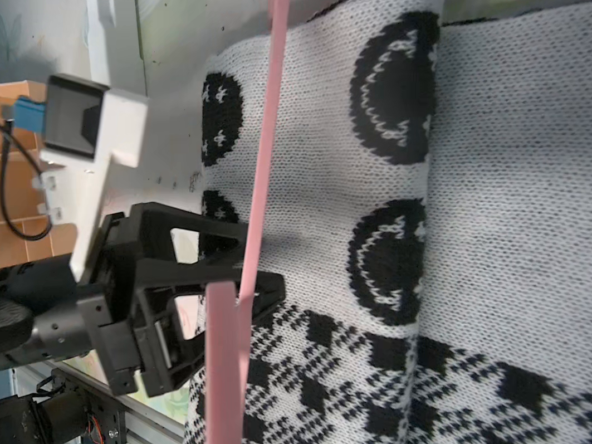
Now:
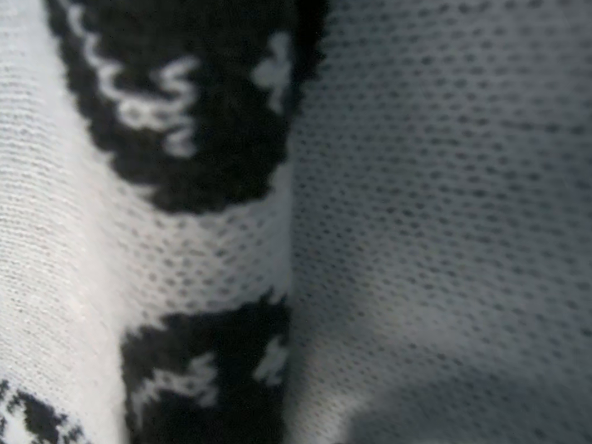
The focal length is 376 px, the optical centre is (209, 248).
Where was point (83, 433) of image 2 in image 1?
[299, 309]
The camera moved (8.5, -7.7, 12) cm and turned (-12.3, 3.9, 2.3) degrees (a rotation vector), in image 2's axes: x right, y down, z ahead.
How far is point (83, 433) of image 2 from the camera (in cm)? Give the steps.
Match in image 1: (299, 309)
Lens distortion: small, but non-square pixels can throw off triangulation
Estimated depth ~ 12.9 cm
